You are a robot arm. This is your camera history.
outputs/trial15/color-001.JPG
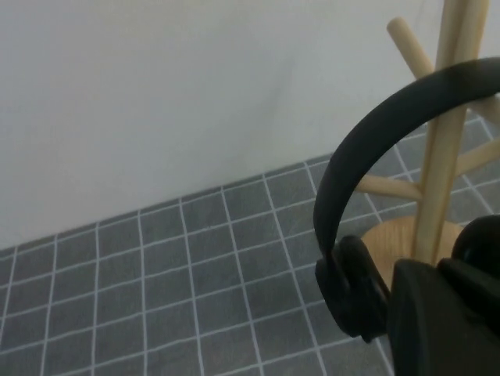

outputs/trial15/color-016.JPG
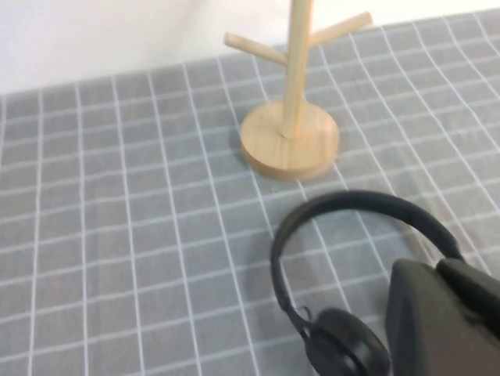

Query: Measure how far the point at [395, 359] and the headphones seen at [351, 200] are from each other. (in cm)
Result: 40.9
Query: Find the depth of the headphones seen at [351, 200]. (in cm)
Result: 50.9
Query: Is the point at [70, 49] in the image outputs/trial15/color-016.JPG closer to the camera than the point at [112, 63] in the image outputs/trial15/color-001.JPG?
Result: no
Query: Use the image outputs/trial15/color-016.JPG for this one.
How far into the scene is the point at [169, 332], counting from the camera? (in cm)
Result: 43.7
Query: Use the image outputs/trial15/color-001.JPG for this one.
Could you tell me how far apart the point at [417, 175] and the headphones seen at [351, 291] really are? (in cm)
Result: 23.7
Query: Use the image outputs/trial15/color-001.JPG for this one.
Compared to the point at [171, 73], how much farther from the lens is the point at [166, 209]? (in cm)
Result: 9.5
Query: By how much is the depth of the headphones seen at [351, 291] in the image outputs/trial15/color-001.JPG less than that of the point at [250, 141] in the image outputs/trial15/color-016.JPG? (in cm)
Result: 25.3
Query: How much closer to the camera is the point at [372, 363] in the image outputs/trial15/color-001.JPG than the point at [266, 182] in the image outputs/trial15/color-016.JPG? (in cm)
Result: 16.9
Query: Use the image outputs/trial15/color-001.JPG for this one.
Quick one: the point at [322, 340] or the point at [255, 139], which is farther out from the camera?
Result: point at [255, 139]
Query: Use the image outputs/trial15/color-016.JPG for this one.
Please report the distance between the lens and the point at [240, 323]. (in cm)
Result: 44.1
